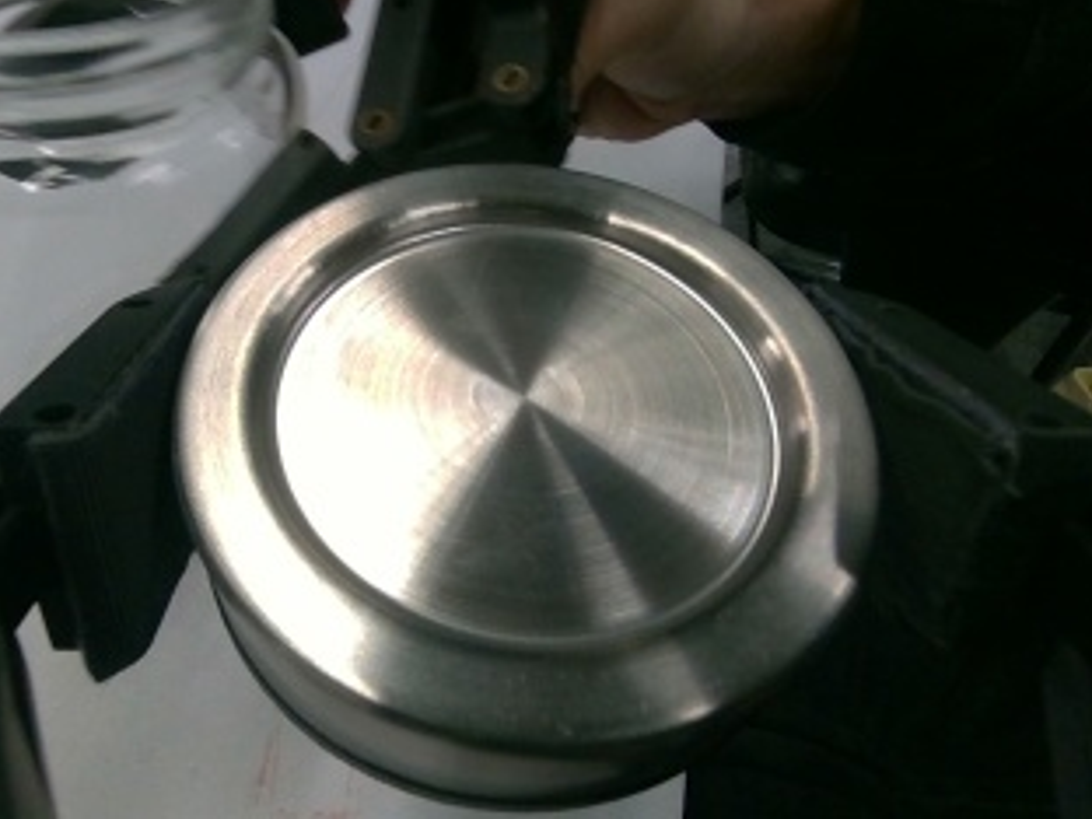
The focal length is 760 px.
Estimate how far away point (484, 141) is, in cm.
14.9
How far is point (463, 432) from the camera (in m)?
0.08
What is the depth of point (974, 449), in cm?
7.6
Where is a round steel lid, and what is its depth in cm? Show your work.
Location: (530, 470)
Edges: (309, 218), (715, 709)
Size in pixels = √((715 − 309)² + (709 − 218)²) = 637 px
Actual size ≈ 7.0 cm
Distance from the camera = focal length × actual size ÷ size in pixels = 760 × 7.0 ÷ 637 = 8.4 cm
